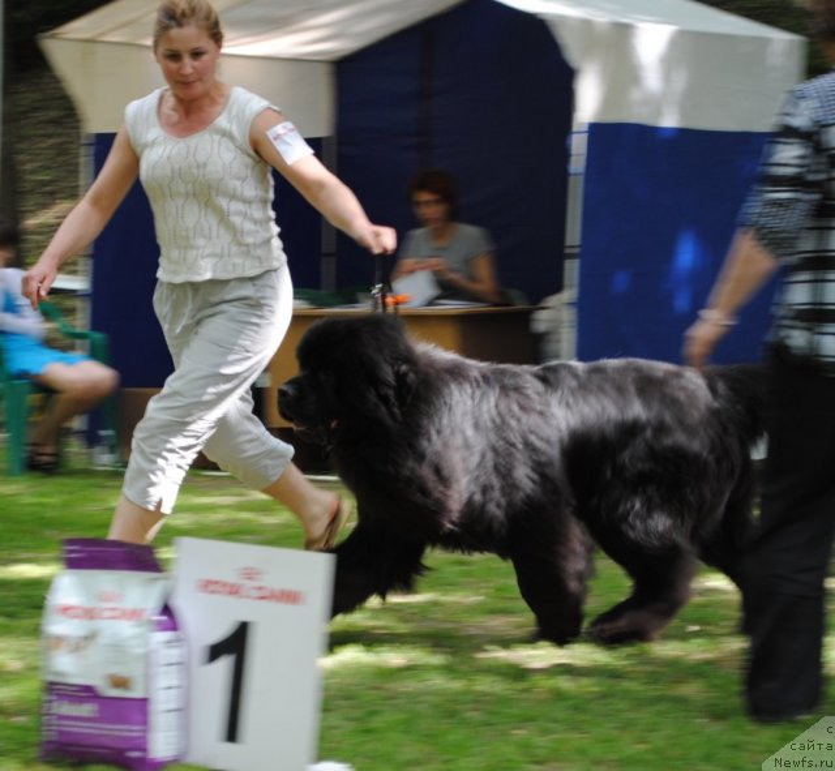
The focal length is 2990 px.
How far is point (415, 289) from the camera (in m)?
16.859
